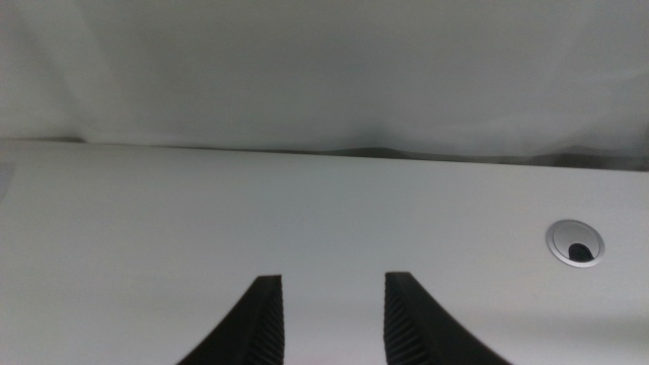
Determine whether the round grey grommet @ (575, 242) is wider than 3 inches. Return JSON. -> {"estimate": false}
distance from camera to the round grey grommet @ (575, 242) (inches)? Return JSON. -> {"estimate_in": 18.5}
